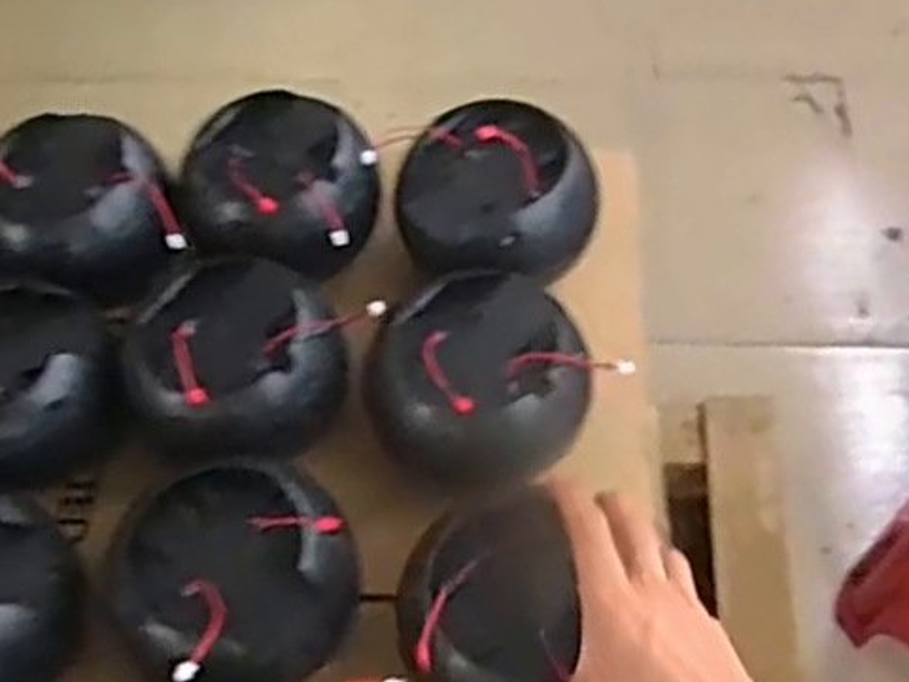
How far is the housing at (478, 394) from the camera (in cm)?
65.4
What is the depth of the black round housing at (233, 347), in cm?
68.1
